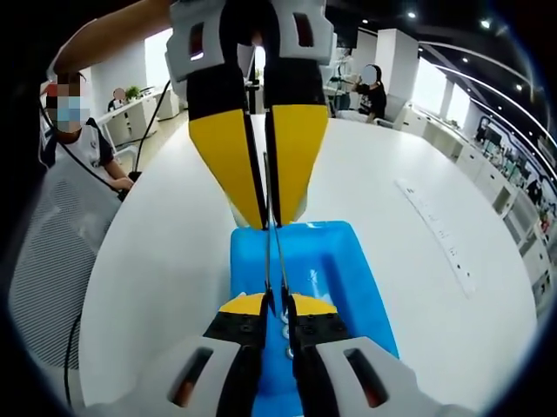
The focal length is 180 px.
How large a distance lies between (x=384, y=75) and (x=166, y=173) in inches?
170.56

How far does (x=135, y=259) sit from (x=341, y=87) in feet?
7.524

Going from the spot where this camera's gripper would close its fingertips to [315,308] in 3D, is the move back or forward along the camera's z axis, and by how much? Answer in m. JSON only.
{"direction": "back", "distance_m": 0.041}

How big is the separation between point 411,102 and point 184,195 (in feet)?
12.567

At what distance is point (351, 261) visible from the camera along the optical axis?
17.2cm

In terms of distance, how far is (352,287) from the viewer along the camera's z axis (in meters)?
0.163

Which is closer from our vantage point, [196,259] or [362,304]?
[362,304]

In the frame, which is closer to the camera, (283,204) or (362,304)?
(283,204)

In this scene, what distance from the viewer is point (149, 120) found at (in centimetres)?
232.7

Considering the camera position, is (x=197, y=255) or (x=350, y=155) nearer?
(x=197, y=255)

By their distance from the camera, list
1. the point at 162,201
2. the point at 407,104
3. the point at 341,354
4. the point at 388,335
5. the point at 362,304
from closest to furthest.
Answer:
1. the point at 341,354
2. the point at 388,335
3. the point at 362,304
4. the point at 162,201
5. the point at 407,104

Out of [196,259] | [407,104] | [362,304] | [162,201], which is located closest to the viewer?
[362,304]

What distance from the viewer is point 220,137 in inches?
2.34

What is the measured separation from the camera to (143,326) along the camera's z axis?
0.129 metres

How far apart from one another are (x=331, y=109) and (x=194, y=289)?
2.305 metres

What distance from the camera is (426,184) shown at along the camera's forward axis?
0.367 metres

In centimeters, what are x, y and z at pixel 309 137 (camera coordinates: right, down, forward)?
(1.1, -2.8, 6.3)

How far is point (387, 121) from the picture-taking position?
1724 millimetres

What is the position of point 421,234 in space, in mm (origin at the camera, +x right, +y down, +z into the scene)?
(241, 38, 246)

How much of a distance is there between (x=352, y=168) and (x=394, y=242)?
0.201 metres

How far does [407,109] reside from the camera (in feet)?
7.471

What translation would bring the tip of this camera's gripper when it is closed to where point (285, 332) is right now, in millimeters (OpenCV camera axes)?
(1, 52, 23)

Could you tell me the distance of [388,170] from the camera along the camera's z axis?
1.269ft

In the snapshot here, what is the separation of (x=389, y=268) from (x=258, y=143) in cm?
38.7

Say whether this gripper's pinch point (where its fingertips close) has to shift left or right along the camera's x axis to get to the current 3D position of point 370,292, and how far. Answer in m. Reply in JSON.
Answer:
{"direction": "right", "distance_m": 0.075}

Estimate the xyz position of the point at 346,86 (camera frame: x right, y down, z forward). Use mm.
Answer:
(757, -1438, 1638)

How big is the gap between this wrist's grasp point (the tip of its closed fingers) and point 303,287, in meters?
0.064
